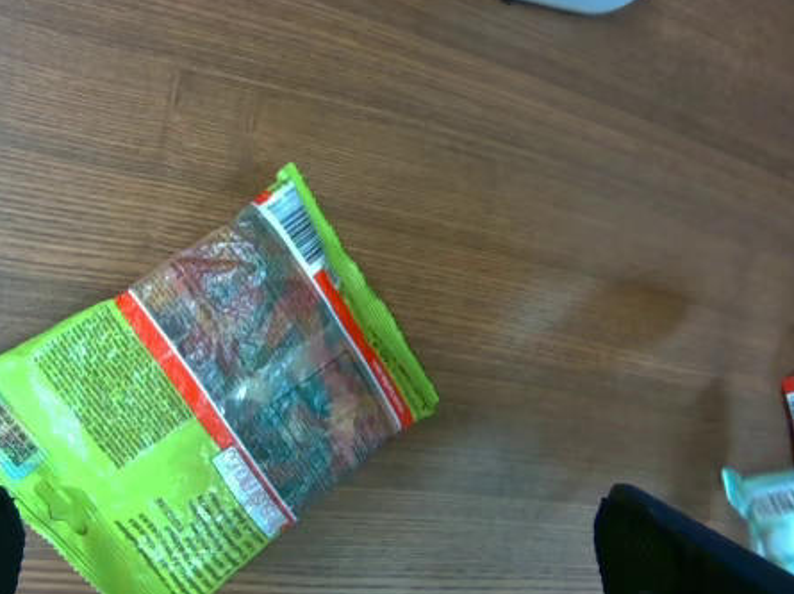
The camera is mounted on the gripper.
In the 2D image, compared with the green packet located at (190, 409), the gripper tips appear lower.
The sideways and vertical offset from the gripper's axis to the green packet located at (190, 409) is 5.2 cm to the left and 7.3 cm down.
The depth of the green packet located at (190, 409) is 24.8 cm.
